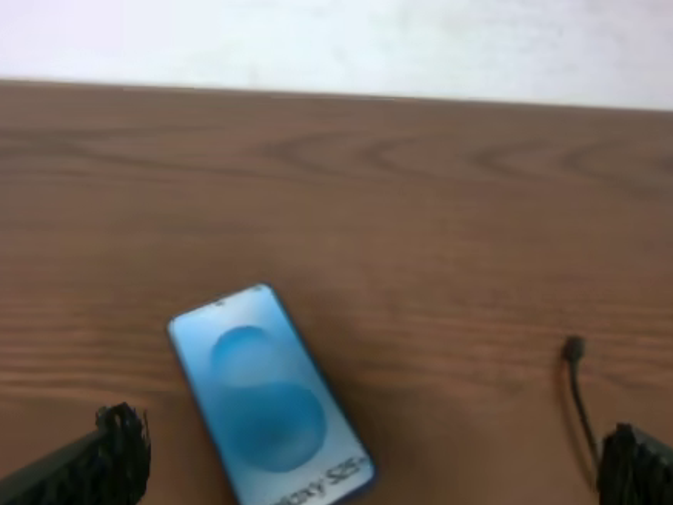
Query: So is the phone at (268, 408) left of the fingers, or right of them?
Result: left
Query: how far do the fingers have to go forward to get to the phone at (268, 408)
Result: about 7 inches
